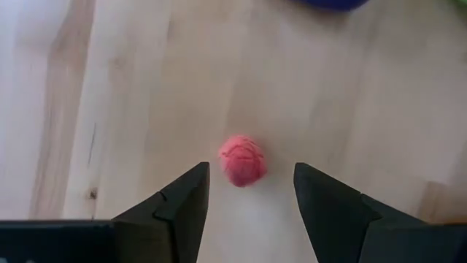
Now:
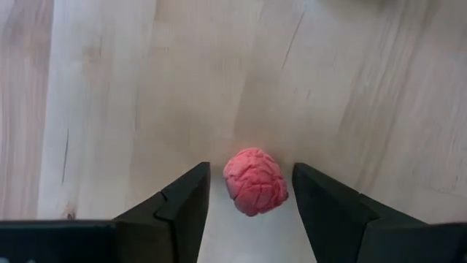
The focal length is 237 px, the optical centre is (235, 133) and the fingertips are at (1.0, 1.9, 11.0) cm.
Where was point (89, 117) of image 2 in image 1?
[113, 113]
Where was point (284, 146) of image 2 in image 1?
[265, 134]
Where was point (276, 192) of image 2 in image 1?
[257, 166]
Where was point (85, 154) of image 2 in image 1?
[107, 144]
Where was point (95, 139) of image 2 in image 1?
[116, 132]
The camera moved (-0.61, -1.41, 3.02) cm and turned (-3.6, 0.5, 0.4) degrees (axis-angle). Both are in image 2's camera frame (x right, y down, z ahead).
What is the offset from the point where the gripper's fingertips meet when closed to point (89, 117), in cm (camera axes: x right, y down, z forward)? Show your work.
Match in image 1: (113, 113)
Lens distortion: small
Corrected for the turn = (113, 113) rotated by (3.6, -0.5, -0.4) degrees = (109, 99)
Shift in x = 109 − 89 = 20 px
Pixels from centre = 109 − 235 = -126 px
Depth = (focal length × move right − pixels from centre × move ahead) / shift = (237 × (-0.61) − (-126) × 3.02) / 20 = (-144.57 − (-380.52)) / 20 = 235.95 / 20 = 11.8 cm
Right of the camera = (x − centre x) × depth / focal length = (89 − 235) × 11.8 / 237 = -7.3 cm
Down from the camera = (y − centre y) × depth / focal length = (117 − 133) × 11.8 / 237 = -0.8 cm
Offset = (right, down, depth) − fingertips = (-7.3, -0.8, 11.8) − (1.0, 1.9, 11.0) = (-8.3, -2.7, 0.8) cm
Between the fingers? no
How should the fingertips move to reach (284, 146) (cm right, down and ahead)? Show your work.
Match in image 1: (265, 134)
Lens distortion: small
Corrected for the turn = (265, 134) rotated by (3.6, -0.5, -0.4) degrees = (263, 119)
Shift in y = 119 − 146 = -27 px
Pixels from centre = 119 − 133 = -14 px
Depth = (focal length × move down − pixels from centre × move ahead) / shift = (237 × (-1.41) − (-14) × 3.02) / (-27) = (-334.17 − (-42.28)) / (-27) = -291.89 / (-27) = 10.8 cm
Right of the camera = (x − centre x) × depth / focal length = (284 − 235) × 10.8 / 237 = 2.2 cm
Down from the camera = (y − centre y) × depth / focal length = (146 − 133) × 10.8 / 237 = 0.6 cm
Offset = (right, down, depth) − fingertips = (2.2, 0.6, 10.8) − (1.0, 1.9, 11.0) = (1.2, -1.3, -0.2) cm
Between the fingers? maybe
